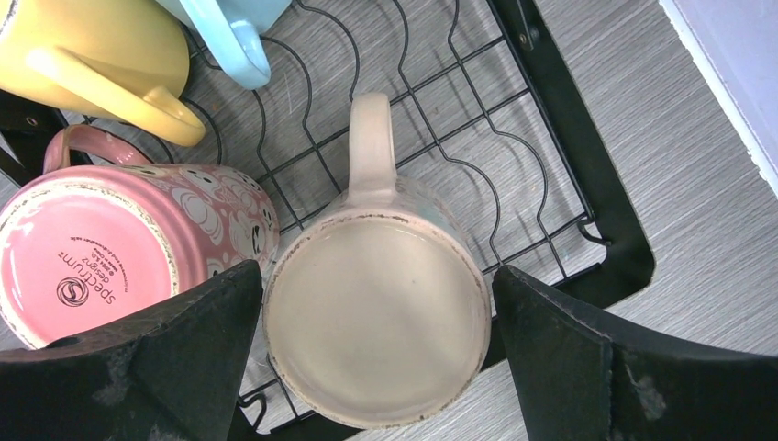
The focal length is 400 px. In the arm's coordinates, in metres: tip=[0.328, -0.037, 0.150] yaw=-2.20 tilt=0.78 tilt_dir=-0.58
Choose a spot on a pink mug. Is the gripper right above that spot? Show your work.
Pink mug: at (120, 233)
Spot straight below the gripper: (376, 273)
Offset right in the image: about -0.097 m
Offset up in the image: about 0.015 m
Image right, in the arm's axes = (cos(yaw), sin(yaw)) = (cos(-2.20), sin(-2.20)) = (-0.589, -0.808)
Image up, in the arm's axes = (-sin(yaw), cos(yaw)) = (0.808, -0.589)
Move = offset right * image right + offset up * image up = -0.097 * (-0.589, -0.808) + 0.015 * (0.808, -0.589) = (0.069, 0.070) m
Goal = tip + move = (0.328, -0.037) + (0.069, 0.070) = (0.397, 0.033) m
Length of the move = sqrt(0.069^2 + 0.070^2) = 0.098 m
Lined up (within 0.02 m)? 0.098 >= 0.02, so no
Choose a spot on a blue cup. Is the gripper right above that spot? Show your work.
Blue cup: at (225, 32)
Spot straight below the gripper: (376, 273)
Offset right in the image: about -0.075 m
Offset up in the image: about 0.105 m
Image right, in the arm's axes = (cos(yaw), sin(yaw)) = (cos(-2.20), sin(-2.20)) = (-0.589, -0.808)
Image up, in the arm's axes = (-sin(yaw), cos(yaw)) = (0.808, -0.589)
Move = offset right * image right + offset up * image up = -0.075 * (-0.589, -0.808) + 0.105 * (0.808, -0.589) = (0.129, -0.001) m
Goal = tip + move = (0.328, -0.037) + (0.129, -0.001) = (0.457, -0.038) m
Length of the move = sqrt(0.129^2 + (-0.001)^2) = 0.129 m
Lined up (within 0.02 m)? 0.129 >= 0.02, so no
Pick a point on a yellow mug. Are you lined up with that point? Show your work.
Yellow mug: at (95, 52)
Spot straight below the gripper: (376, 273)
Offset right in the image: about -0.131 m
Offset up in the image: about 0.094 m
Image right, in the arm's axes = (cos(yaw), sin(yaw)) = (cos(-2.20), sin(-2.20)) = (-0.589, -0.808)
Image up, in the arm's axes = (-sin(yaw), cos(yaw)) = (0.808, -0.589)
Move = offset right * image right + offset up * image up = -0.131 * (-0.589, -0.808) + 0.094 * (0.808, -0.589) = (0.153, 0.050) m
Goal = tip + move = (0.328, -0.037) + (0.153, 0.050) = (0.481, 0.013) m
Length of the move = sqrt(0.153^2 + 0.050^2) = 0.161 m
Lined up (within 0.02 m)? 0.161 >= 0.02, so no
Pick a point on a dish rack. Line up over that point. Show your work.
Dish rack: at (573, 241)
Spot straight below the gripper: (376, 273)
Offset right in the image: about 0.133 m
Offset up in the image: about -0.006 m, after correcting for the viewing angle (in raw pixels, the point is above the landing spot)
Image right, in the arm's axes = (cos(yaw), sin(yaw)) = (cos(-2.20), sin(-2.20)) = (-0.589, -0.808)
Image up, in the arm's axes = (-sin(yaw), cos(yaw)) = (0.808, -0.589)
Move = offset right * image right + offset up * image up = 0.133 * (-0.589, -0.808) + (-0.006) * (0.808, -0.589) = (-0.083, -0.104) m
Goal = tip + move = (0.328, -0.037) + (-0.083, -0.104) = (0.245, -0.141) m
Length of the move = sqrt((-0.083)^2 + (-0.104)^2) = 0.133 m
Lined up before moving (within 0.02 m)? 0.133 >= 0.02, so no
